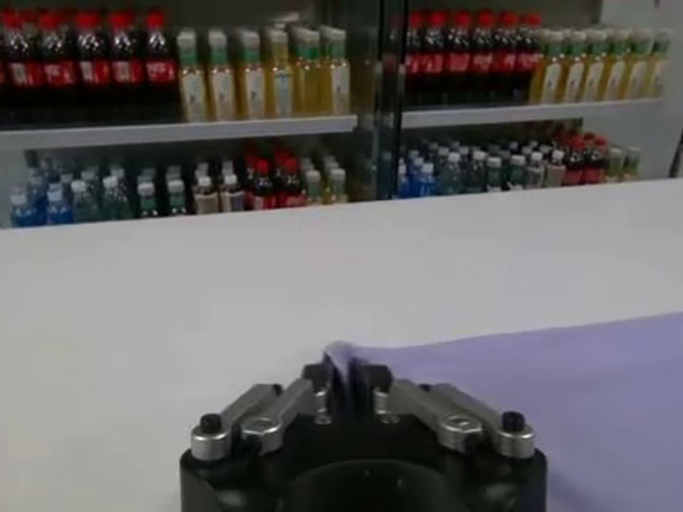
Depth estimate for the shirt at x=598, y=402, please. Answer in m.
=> 0.227
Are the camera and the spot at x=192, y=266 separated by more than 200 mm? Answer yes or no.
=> Yes
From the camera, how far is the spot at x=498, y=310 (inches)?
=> 11.5
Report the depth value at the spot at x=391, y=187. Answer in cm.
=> 120.8
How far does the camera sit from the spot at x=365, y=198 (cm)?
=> 124.8
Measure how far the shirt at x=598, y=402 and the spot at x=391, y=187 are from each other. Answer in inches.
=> 39.9
